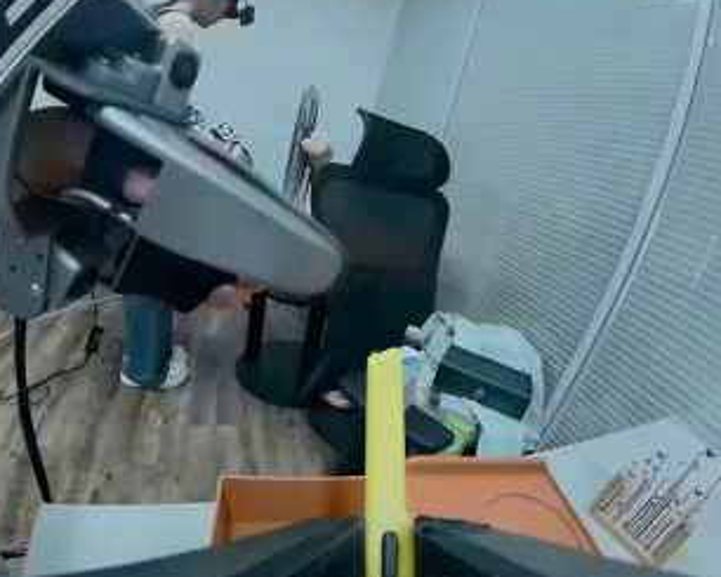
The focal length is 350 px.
Operator: Could you check if the knife near [382, 451] is closer to the camera than 200 millimetres? Write 1 for yes and 0 for no.
Robot: 1
Operator: What's the distance to the box near [316, 505] from the camera position?
Robot: It's about 239 millimetres away.
Operator: How far does the camera sit from the spot at [140, 512]?
Robot: Looks like 222 millimetres.
Operator: How far is the spot at [253, 359] from me, looking through this camera?
Robot: Approximately 1769 millimetres.
Operator: Could you figure out which of the spot at [201, 509] and the spot at [137, 326] is farther away?
Robot: Farther: the spot at [137, 326]
